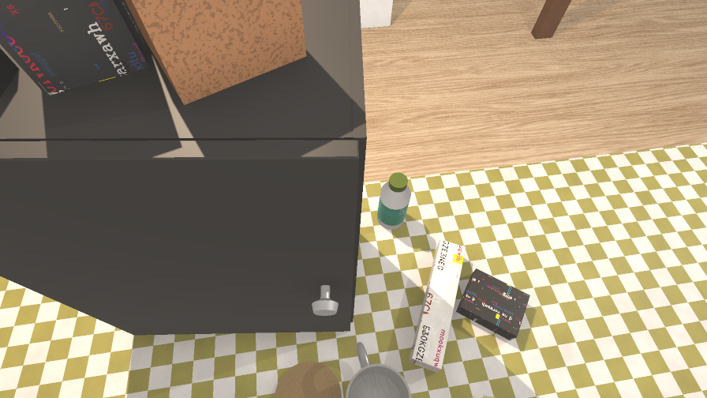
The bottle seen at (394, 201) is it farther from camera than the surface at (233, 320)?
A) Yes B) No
A
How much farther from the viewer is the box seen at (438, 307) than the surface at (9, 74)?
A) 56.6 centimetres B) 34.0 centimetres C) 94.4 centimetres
B
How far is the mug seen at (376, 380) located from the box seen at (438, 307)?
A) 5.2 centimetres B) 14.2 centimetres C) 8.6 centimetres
B
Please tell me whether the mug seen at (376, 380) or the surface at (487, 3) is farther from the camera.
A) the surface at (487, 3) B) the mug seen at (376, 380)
A
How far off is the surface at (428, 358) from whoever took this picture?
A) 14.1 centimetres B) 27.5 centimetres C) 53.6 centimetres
C
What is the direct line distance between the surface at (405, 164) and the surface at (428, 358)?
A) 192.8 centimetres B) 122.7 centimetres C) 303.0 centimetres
B
